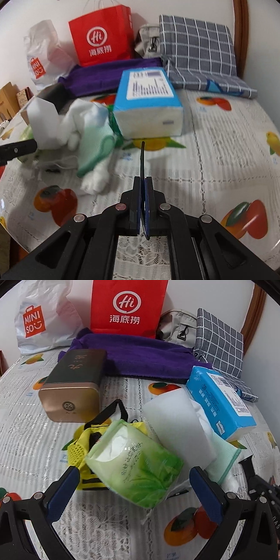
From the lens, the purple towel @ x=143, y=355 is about thirty-five centimetres away.
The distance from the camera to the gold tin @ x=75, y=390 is thirteen centimetres.
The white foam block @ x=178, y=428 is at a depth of ten centimetres.
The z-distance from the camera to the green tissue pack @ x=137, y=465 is eleven centimetres.
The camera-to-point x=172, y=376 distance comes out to twenty-six centimetres.
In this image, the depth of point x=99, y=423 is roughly fifteen centimetres.
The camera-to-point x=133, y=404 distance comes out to twenty-two centimetres.
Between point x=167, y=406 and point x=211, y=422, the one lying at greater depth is point x=211, y=422.
